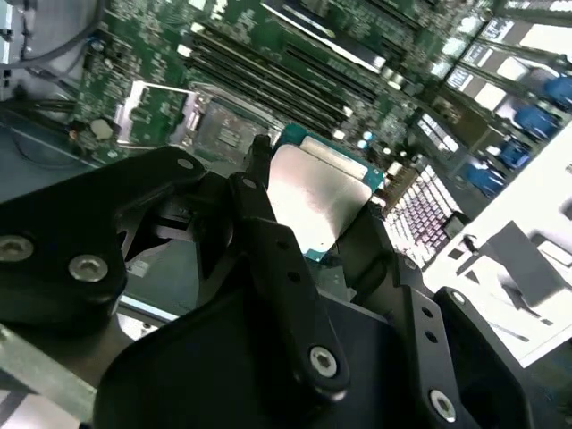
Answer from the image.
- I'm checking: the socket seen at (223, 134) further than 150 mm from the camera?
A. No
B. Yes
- B
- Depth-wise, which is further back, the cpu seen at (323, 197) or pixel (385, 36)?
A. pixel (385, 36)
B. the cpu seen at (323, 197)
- A
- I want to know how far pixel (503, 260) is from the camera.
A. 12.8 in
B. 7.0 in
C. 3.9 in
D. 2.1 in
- A
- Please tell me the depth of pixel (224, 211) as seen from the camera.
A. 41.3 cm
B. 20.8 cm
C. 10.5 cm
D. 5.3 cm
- C
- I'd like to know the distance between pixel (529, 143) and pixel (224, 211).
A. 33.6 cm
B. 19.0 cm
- B
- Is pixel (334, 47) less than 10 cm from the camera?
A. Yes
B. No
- B
